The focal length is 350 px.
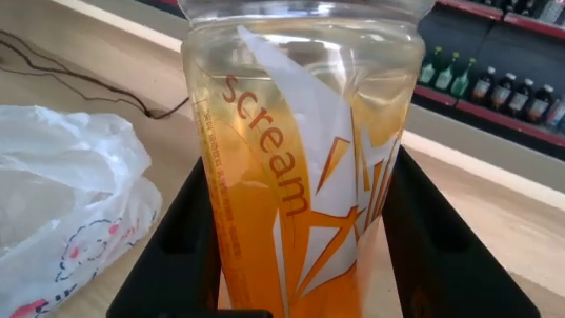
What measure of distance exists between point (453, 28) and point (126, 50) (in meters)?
1.584

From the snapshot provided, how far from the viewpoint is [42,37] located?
2.439 ft

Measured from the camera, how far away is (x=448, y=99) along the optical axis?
1.694 metres

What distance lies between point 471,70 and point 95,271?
1.847 metres

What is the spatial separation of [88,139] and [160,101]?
0.304 meters

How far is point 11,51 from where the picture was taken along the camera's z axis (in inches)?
27.57

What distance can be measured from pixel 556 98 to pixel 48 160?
1.958 meters

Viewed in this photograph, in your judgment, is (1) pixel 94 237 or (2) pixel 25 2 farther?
(2) pixel 25 2

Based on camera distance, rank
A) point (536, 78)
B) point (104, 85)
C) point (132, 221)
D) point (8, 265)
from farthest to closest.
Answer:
point (536, 78), point (104, 85), point (132, 221), point (8, 265)

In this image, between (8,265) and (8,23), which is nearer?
(8,265)

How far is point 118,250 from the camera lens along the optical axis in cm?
31.3

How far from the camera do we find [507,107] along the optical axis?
5.286ft

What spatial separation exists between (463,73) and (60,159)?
178.3 centimetres

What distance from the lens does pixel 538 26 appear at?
1442 mm

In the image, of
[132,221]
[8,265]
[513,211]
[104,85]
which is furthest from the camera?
[104,85]

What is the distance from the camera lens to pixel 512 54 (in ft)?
5.284

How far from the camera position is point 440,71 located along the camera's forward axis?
5.619ft

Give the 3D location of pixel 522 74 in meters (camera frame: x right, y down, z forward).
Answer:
(1.126, -0.398, 1.621)

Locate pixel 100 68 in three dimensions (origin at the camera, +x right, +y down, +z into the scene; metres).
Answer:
(-0.374, -0.184, 0.694)

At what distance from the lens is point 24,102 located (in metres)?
0.541

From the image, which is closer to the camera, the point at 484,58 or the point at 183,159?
the point at 183,159

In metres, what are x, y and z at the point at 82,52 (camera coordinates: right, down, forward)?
(-0.415, -0.222, 0.701)

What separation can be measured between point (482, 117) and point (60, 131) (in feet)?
5.914
